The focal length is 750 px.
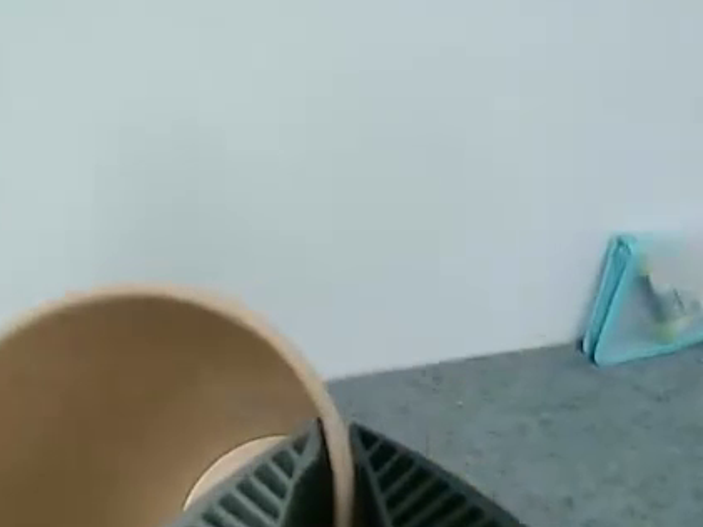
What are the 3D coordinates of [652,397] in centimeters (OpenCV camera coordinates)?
(24.8, 11.1, 60.1)

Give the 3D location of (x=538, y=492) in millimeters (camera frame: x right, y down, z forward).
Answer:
(130, 159, 508)

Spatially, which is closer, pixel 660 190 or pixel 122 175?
pixel 122 175

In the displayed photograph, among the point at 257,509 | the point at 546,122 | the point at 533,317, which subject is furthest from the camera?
the point at 533,317

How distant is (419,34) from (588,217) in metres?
0.220

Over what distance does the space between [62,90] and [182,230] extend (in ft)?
0.355

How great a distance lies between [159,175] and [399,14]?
0.167 metres

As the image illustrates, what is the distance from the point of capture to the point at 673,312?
0.652m

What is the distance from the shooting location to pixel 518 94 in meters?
0.499

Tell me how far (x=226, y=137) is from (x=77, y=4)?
103 mm

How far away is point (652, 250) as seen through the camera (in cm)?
60.8

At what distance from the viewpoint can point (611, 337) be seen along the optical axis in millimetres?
631

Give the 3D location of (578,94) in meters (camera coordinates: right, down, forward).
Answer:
(0.155, -0.116, 0.515)

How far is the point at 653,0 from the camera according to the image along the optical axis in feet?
1.612

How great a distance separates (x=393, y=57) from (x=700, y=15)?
0.222 metres

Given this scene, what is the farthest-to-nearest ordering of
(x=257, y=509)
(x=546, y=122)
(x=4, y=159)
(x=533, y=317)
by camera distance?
(x=533, y=317) > (x=546, y=122) > (x=4, y=159) > (x=257, y=509)

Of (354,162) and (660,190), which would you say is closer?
(354,162)

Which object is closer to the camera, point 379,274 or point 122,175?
point 122,175

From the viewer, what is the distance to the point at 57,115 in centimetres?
41.2

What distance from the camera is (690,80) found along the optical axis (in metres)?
0.537

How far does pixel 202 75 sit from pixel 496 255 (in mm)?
263

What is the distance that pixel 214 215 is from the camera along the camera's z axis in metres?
0.480

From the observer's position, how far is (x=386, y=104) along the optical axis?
47.3 centimetres
